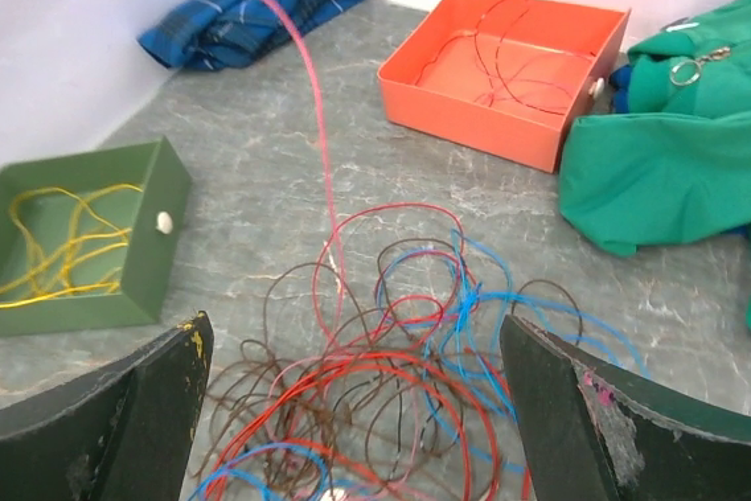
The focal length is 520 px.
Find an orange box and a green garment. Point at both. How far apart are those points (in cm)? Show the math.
Orange box: at (499, 69), depth ~ 58.7 cm
Green garment: at (689, 168), depth ~ 39.9 cm
Gap in the image plane ~ 17.6 cm
Depth gap = 58.7 - 39.9 = 18.8 cm
Straight-line distance = sqrt(gap in the image plane**2 + depth gap**2) = sqrt(17.6**2 + 18.8**2) = 25.8 cm
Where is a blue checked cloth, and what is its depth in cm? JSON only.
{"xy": [220, 29], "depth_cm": 65.0}
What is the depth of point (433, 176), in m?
0.519
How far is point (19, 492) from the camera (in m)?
0.066
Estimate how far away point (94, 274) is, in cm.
52.0
